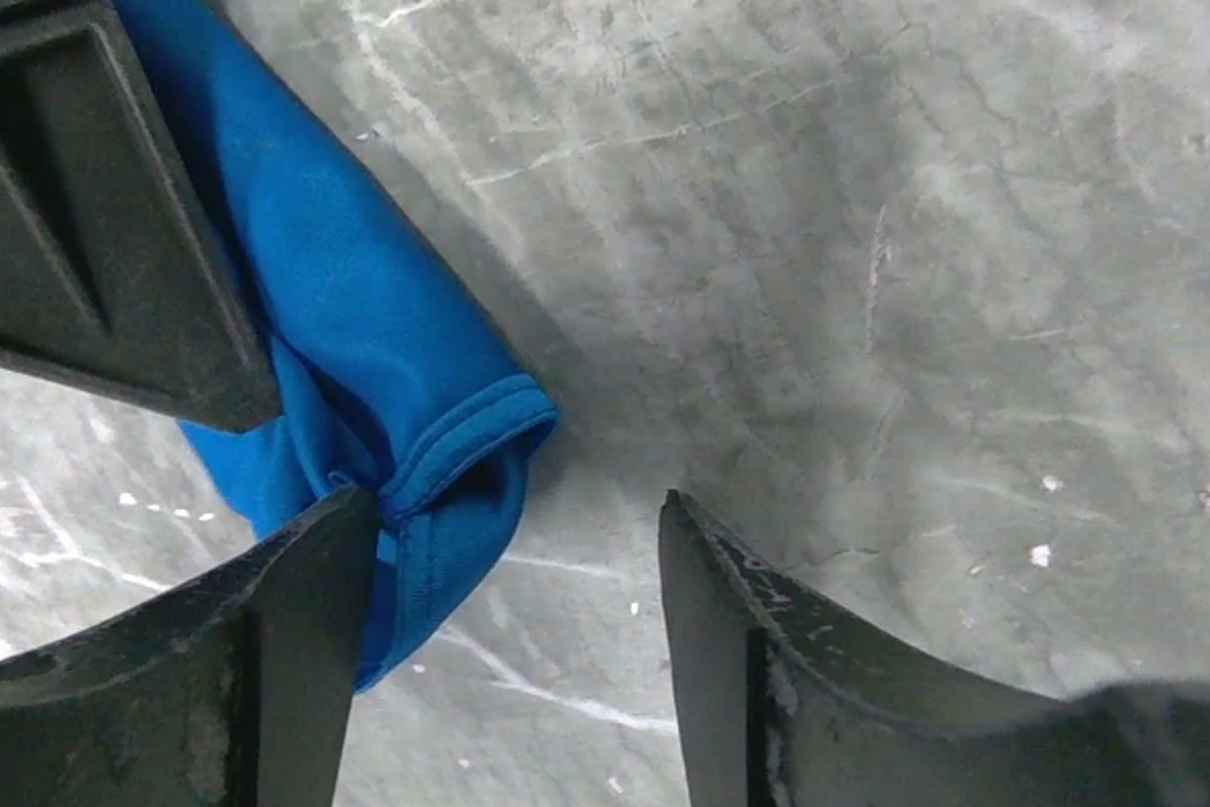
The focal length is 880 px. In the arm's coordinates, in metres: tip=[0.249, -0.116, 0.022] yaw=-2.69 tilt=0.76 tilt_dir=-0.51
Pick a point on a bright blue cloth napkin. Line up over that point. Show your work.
Bright blue cloth napkin: pixel (420, 418)
Spot straight below the gripper: (528, 485)
Offset right in the picture ≈ -0.017 m
Offset up in the picture ≈ 0.011 m
Picture right, in the arm's axes = (cos(yaw), sin(yaw)) = (cos(-2.69), sin(-2.69)) = (-0.900, -0.436)
Picture up, in the arm's axes = (-sin(yaw), cos(yaw)) = (0.436, -0.900)
Move = offset right × picture right + offset up × picture up = -0.017 × (-0.900, -0.436) + 0.011 × (0.436, -0.900) = (0.020, -0.002) m
New position = tip + move = (0.249, -0.116) + (0.020, -0.002) = (0.269, -0.118) m
Distance to move = √(0.020² + (-0.002)²) = 0.02010 m
Lined up to begin with (within 0.02 m)? 0.02010 ≥ 0.02, so no
